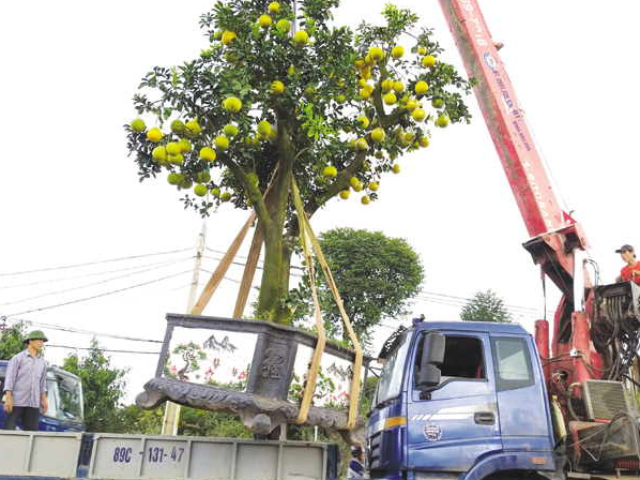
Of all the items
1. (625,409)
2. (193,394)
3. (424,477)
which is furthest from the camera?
(625,409)

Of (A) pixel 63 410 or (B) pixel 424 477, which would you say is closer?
(B) pixel 424 477

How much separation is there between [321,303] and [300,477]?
2454mm

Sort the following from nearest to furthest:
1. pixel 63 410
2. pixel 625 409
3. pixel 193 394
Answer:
pixel 193 394
pixel 625 409
pixel 63 410

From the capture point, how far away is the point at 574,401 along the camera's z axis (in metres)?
6.75

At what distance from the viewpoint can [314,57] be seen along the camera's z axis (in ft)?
18.0

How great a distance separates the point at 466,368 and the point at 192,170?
11.3 feet

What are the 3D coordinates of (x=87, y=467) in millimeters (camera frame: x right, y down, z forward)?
(-2346, 2291, 5766)

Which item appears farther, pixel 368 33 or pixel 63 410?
pixel 63 410

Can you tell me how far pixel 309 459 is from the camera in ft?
19.3

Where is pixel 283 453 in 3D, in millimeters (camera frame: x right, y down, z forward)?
(-378, 2184, 5860)

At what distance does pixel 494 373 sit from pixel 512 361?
0.82ft

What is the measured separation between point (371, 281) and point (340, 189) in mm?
20878

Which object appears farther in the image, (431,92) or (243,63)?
(431,92)

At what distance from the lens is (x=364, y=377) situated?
6.14 metres

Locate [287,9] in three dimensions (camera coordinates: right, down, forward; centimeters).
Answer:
(-32, -227, 557)

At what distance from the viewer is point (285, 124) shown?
563 cm

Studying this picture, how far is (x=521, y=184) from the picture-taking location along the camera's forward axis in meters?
8.68

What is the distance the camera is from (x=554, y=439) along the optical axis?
584cm

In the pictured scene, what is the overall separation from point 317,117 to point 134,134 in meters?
1.77

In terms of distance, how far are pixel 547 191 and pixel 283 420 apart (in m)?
5.88

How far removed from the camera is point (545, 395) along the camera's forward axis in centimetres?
584

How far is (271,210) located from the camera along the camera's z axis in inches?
229
